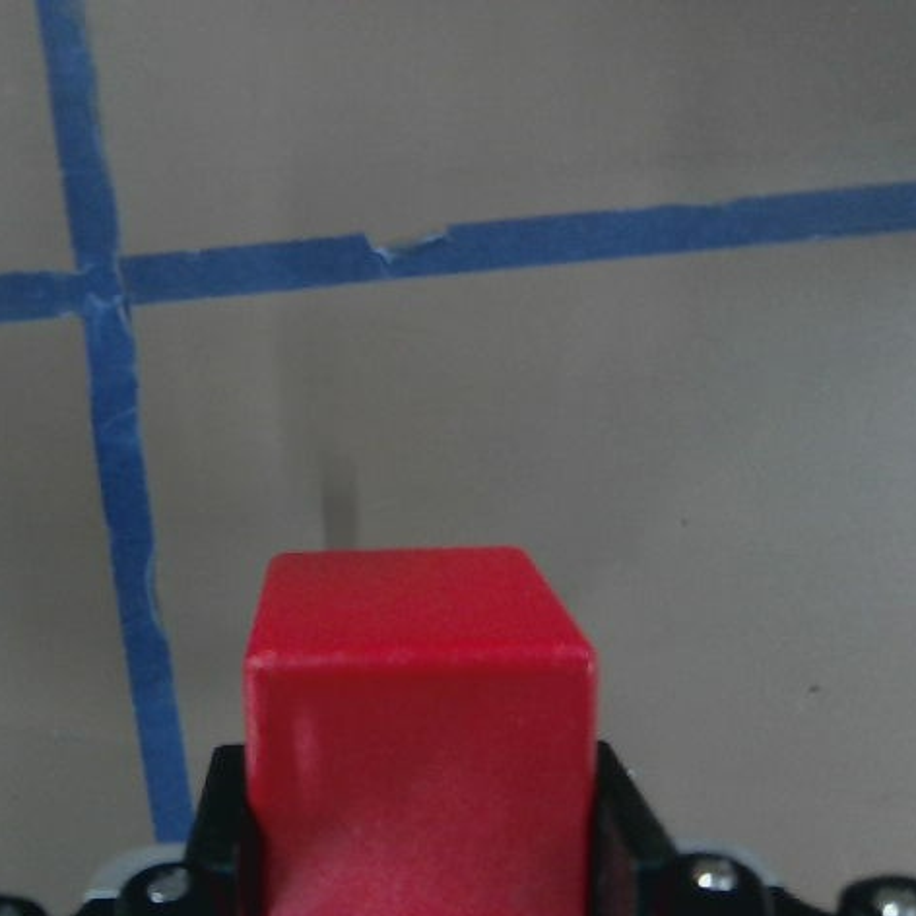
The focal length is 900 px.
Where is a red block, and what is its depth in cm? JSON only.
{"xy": [422, 680], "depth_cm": 13.1}
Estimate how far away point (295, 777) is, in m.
0.133
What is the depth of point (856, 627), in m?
0.208
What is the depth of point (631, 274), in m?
0.186
